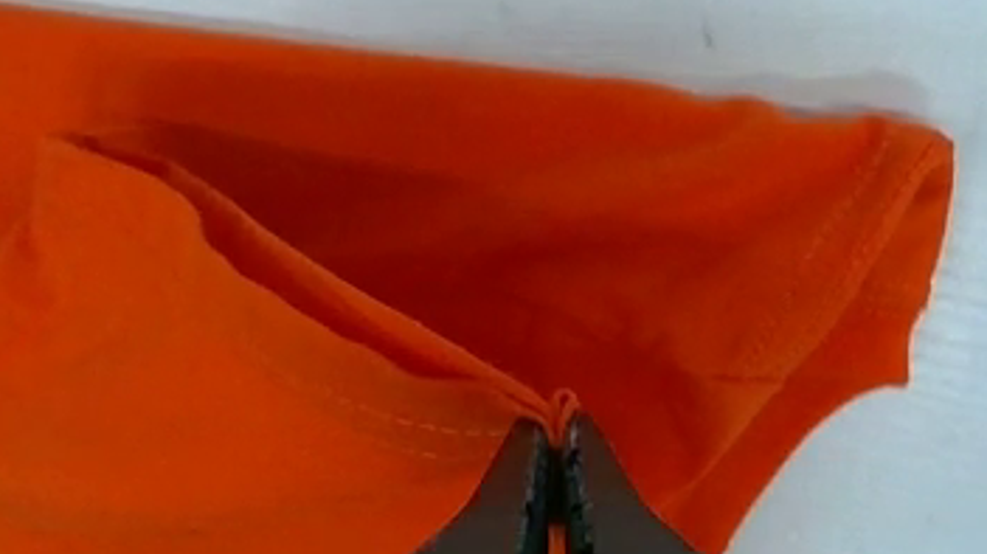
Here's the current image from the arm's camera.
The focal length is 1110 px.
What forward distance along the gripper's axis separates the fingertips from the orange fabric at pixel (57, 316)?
6.9 centimeters
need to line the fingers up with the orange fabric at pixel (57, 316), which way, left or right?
left
